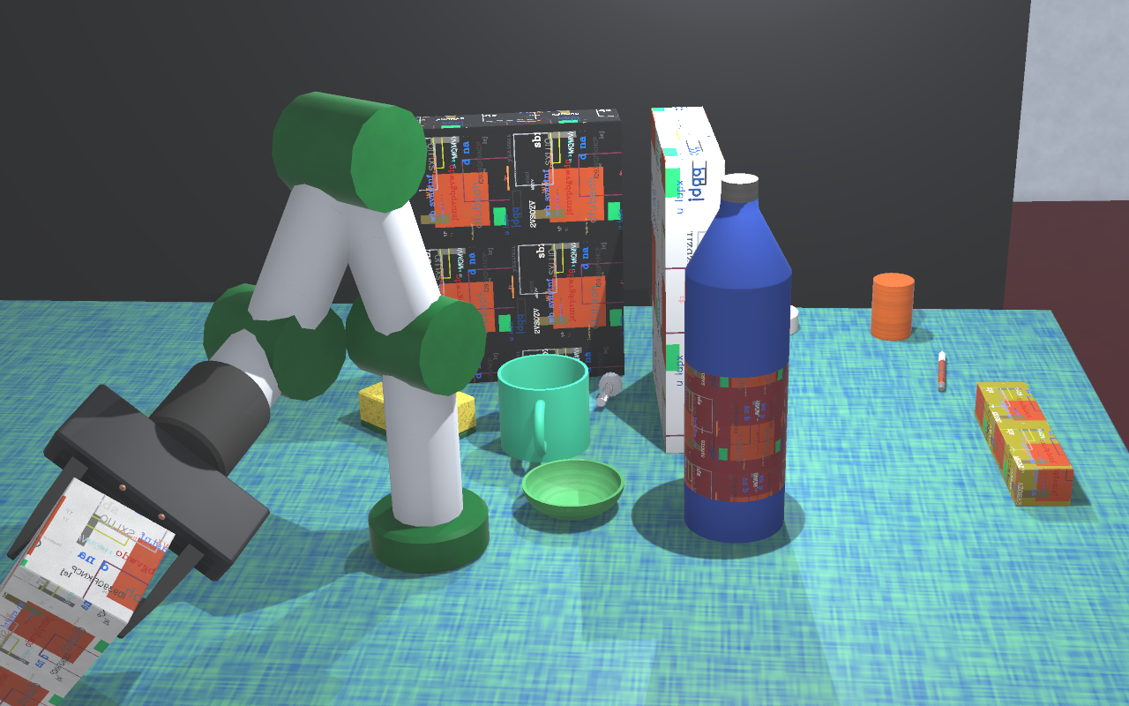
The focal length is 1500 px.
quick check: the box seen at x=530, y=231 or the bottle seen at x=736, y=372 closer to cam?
The bottle.

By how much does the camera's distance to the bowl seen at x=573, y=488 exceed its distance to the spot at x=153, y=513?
Roughly 0.31 meters.

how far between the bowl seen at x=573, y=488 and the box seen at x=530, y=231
Roughly 0.31 meters.

